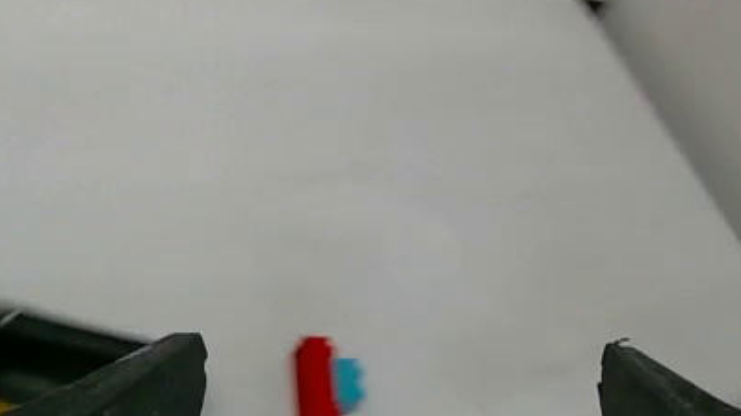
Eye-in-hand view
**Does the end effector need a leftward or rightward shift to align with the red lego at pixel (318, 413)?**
left

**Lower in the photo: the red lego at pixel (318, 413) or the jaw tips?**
the red lego at pixel (318, 413)

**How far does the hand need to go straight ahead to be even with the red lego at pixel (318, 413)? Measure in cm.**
15.6 cm

